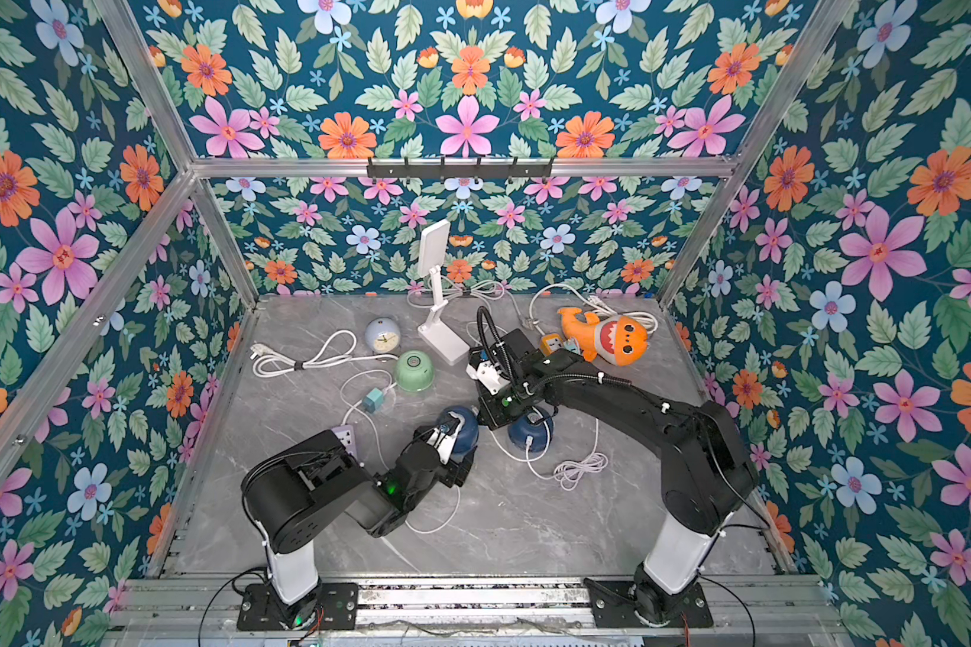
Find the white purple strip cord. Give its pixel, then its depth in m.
(339, 348), 1.116 m
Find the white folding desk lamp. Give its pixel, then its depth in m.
(433, 241), 0.867 m
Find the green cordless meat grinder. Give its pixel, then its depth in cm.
(414, 369), 94.5 cm
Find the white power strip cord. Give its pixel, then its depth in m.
(597, 304), 1.179 m
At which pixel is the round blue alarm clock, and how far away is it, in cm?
(382, 335), 104.2 cm
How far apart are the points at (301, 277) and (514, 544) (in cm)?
86.6
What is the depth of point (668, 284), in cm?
121.0
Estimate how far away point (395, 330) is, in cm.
105.6
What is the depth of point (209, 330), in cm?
107.1
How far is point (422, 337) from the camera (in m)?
1.121
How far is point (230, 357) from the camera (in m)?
1.158
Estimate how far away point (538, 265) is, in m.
1.190
